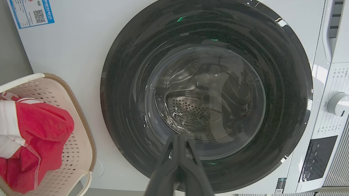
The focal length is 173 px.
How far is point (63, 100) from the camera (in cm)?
40.1
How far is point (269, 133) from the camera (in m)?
0.39
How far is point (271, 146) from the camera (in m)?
0.39
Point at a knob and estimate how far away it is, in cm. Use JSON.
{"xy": [340, 103], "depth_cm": 36.1}
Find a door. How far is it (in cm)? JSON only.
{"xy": [205, 91], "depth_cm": 41.2}
